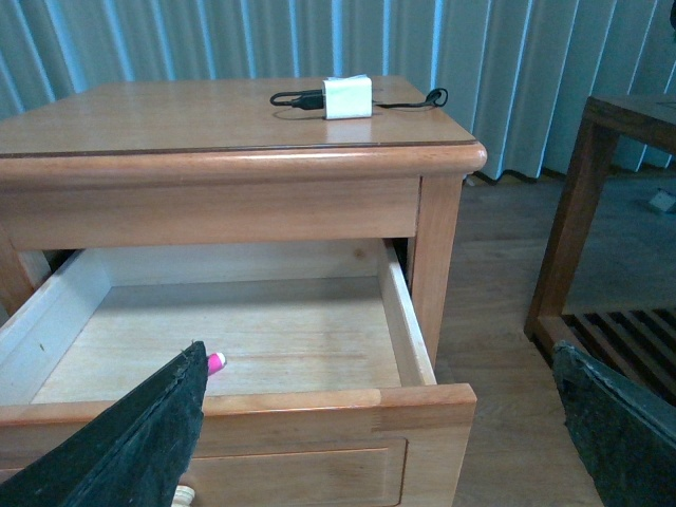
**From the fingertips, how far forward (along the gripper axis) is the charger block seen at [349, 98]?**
around 37.2 cm

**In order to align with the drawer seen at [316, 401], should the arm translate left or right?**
left

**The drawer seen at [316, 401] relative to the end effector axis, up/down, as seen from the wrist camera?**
down 12.2 cm

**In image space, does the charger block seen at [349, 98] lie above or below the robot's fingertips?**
above

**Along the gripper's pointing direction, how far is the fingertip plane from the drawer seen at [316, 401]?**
around 9.2 cm

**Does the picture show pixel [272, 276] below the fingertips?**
no

